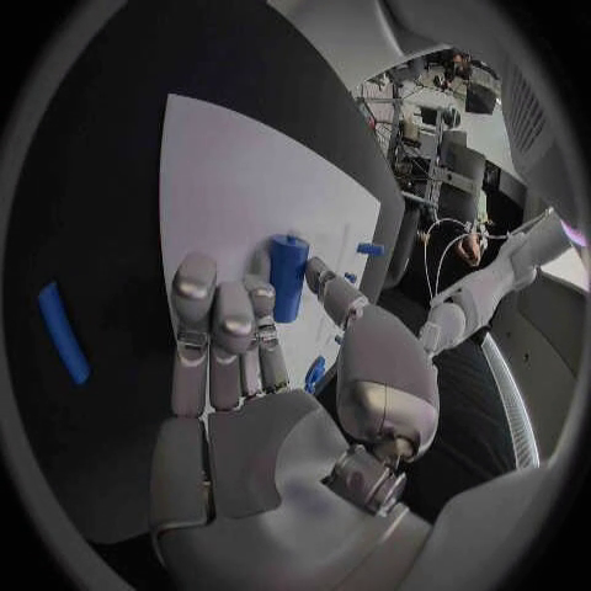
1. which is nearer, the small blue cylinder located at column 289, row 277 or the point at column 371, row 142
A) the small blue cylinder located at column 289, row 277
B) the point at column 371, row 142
A
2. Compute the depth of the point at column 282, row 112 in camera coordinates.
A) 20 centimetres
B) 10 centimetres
B
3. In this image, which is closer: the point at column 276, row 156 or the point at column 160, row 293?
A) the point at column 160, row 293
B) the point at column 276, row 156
A
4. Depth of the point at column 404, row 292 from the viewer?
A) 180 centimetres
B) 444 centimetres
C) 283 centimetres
C
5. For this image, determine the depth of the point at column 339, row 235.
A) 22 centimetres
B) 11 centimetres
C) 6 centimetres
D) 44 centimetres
A
